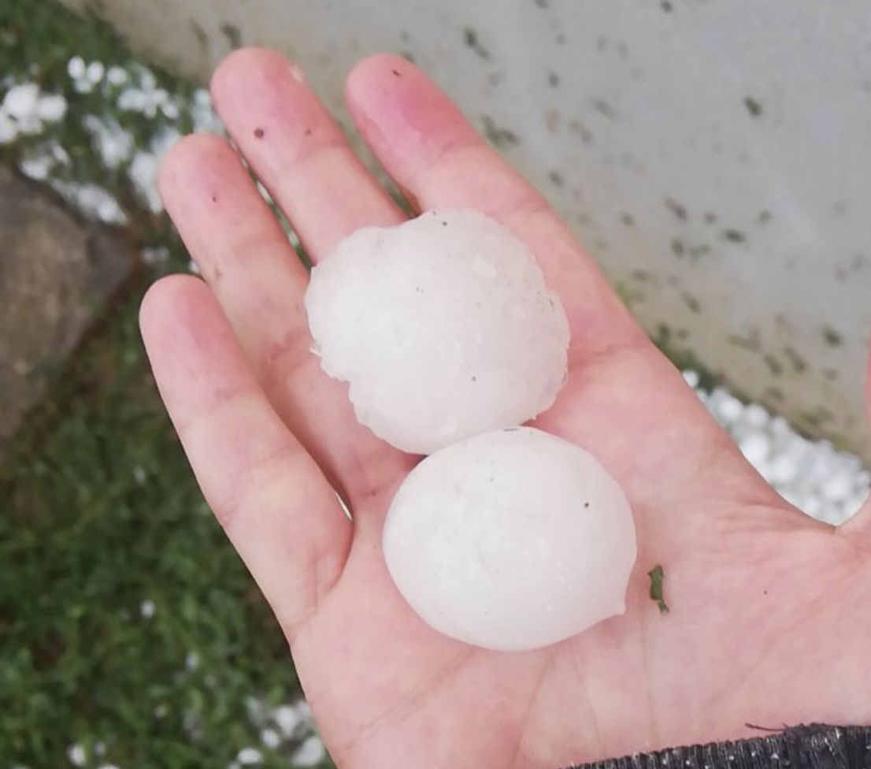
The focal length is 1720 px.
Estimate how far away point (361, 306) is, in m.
0.308
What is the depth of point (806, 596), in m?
0.290
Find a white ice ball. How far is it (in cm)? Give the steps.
Location: (439, 328)
Edge pixels: (309, 286), (565, 369)
Size in pixels = √((565 − 309)² + (369 − 286)²) = 269 px
Actual size ≈ 4.8 cm
Distance from the camera = focal length × actual size ÷ size in pixels = 1720 × 4.8 ÷ 269 = 30.7 cm
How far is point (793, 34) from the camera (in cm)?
32.4
